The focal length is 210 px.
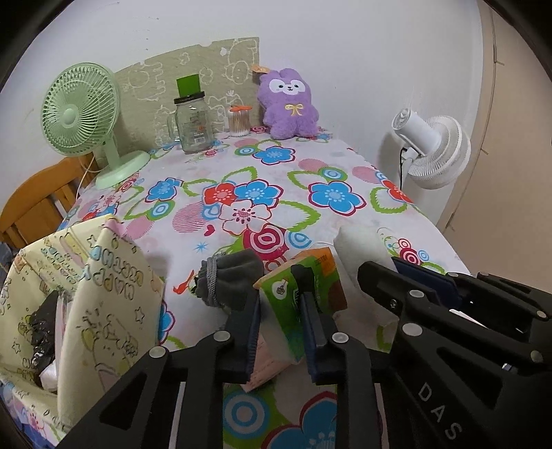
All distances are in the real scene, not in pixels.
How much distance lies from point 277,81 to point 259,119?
0.145 m

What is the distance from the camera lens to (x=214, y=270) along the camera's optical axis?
0.163 meters

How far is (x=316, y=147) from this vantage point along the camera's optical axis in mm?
421

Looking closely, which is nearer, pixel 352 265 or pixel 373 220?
pixel 352 265

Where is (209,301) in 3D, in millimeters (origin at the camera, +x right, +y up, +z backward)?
(-54, -47, -157)

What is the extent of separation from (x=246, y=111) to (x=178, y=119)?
0.551 feet

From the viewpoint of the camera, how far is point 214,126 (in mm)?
531

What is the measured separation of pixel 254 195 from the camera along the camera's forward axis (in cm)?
29.6

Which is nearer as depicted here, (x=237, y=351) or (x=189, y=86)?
(x=237, y=351)

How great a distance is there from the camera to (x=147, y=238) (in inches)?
9.66

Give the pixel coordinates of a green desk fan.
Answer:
[83, 117]

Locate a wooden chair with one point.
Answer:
(38,204)

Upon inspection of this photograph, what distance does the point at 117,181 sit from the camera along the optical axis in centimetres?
38.2

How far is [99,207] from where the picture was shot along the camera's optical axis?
32.1 cm

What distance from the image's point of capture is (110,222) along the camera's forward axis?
11.8cm

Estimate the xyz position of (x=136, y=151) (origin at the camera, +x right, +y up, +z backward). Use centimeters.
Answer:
(-40.6, 25.7, -46.7)

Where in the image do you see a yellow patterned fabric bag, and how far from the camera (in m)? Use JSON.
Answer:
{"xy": [104, 294], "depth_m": 0.096}

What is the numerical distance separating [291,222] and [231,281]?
121 millimetres

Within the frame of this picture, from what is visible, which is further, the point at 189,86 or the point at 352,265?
the point at 189,86

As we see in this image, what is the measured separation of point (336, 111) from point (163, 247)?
0.634 metres

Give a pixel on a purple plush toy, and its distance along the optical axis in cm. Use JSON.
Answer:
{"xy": [288, 104], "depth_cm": 42.2}

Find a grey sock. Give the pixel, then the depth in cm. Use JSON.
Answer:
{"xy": [226, 280], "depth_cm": 15.8}

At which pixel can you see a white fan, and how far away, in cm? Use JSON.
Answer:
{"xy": [435, 149], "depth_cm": 49.4}
